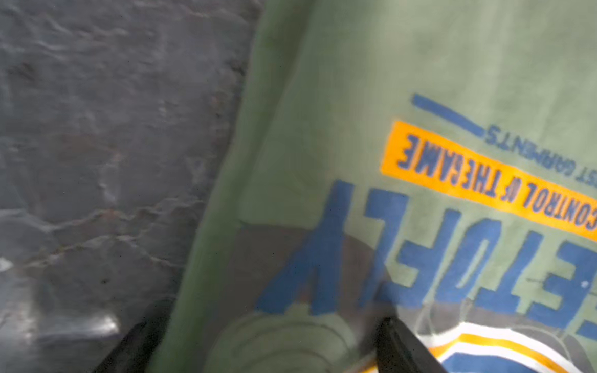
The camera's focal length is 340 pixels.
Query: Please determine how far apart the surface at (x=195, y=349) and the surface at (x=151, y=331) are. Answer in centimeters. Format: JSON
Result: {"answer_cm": 1.4}
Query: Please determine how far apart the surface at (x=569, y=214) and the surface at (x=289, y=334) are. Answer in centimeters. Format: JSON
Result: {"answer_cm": 9.0}
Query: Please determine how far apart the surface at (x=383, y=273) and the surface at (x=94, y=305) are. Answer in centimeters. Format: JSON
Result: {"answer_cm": 7.8}
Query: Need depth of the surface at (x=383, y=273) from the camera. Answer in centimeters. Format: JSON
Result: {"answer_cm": 10.2}
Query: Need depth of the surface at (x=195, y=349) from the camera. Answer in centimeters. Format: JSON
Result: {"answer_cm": 8.7}
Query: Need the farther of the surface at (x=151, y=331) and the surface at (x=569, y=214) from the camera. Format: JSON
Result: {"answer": "surface at (x=569, y=214)"}
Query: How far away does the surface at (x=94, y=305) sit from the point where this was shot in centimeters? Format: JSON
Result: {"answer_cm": 8.7}
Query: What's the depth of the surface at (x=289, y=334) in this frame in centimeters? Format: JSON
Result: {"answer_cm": 9.2}
